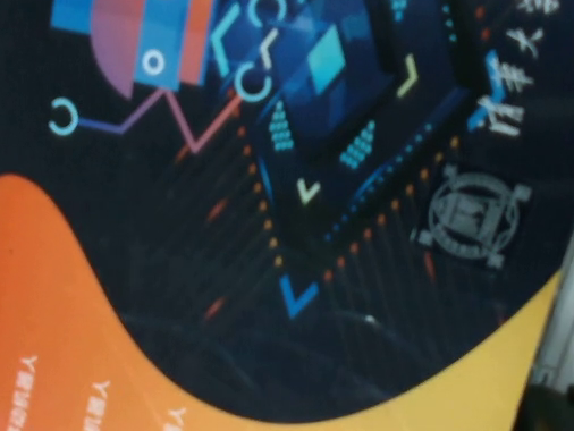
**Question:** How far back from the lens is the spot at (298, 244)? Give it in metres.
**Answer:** 0.116 metres

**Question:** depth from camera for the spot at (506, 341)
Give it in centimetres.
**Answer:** 10.9 centimetres

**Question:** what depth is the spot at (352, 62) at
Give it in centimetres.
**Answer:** 11.0 centimetres

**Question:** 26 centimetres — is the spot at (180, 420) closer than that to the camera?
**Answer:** Yes

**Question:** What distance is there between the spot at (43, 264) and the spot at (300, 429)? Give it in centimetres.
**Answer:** 5.7 centimetres

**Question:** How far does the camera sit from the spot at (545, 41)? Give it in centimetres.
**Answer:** 10.3 centimetres

